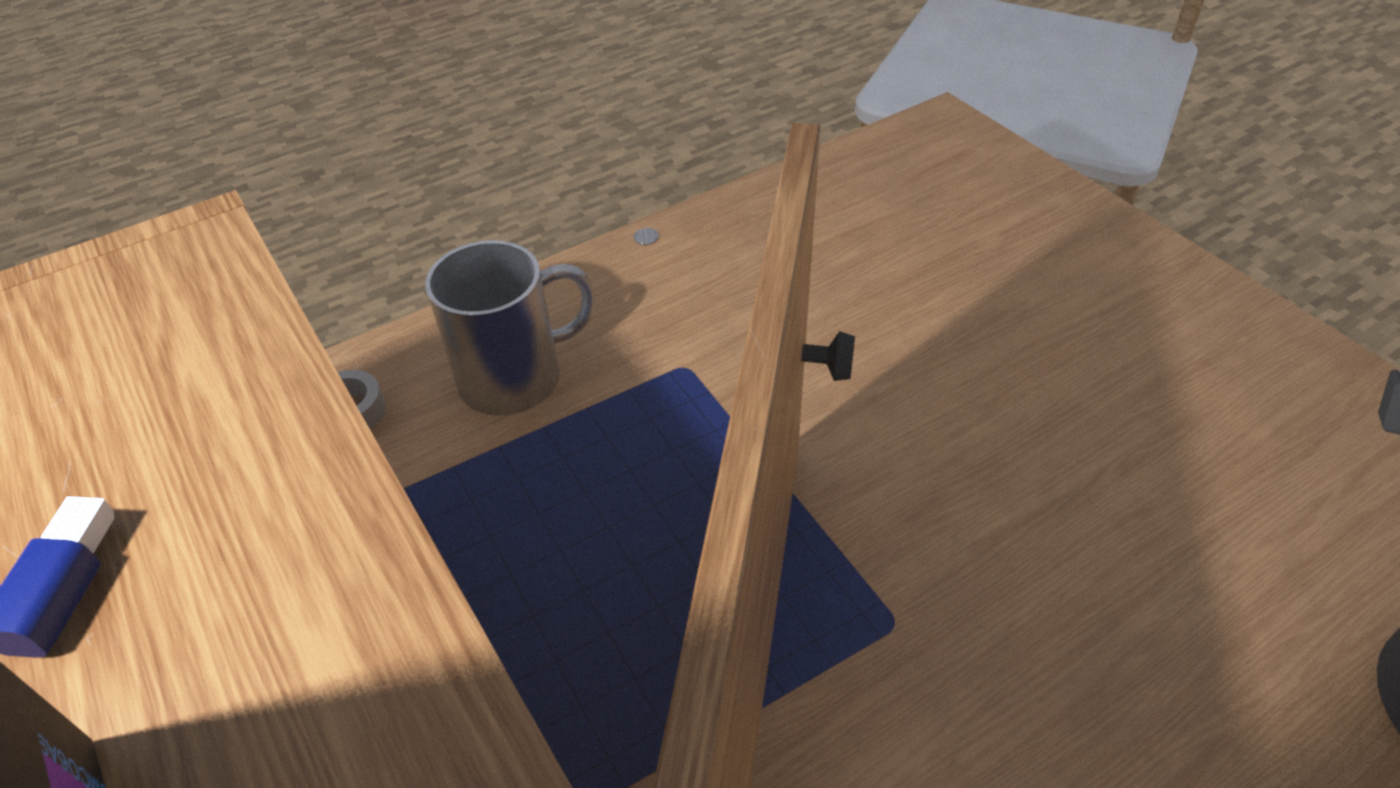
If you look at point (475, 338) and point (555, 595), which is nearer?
point (555, 595)

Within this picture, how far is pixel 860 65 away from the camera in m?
2.42

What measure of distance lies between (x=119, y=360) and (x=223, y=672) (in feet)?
0.50

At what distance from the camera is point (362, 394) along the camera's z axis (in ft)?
2.30

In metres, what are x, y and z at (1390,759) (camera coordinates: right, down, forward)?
(0.358, 0.190, 0.505)

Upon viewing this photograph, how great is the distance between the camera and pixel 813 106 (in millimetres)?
2302

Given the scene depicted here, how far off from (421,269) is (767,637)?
159.6 cm

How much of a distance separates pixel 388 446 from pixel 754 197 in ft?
1.25

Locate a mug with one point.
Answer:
(505,338)

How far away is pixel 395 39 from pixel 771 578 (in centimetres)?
250.1

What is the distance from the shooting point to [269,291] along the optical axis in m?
0.40

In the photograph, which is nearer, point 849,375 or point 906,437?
point 849,375

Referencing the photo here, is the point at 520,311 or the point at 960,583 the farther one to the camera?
the point at 520,311

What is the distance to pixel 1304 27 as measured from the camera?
2.48 metres

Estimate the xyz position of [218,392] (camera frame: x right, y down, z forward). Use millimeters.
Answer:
(-177, -1, 357)

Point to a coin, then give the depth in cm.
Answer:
[646,236], 81.5 cm

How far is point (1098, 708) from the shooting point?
0.53 meters

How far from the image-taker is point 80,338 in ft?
1.24

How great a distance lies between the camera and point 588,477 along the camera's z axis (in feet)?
2.12
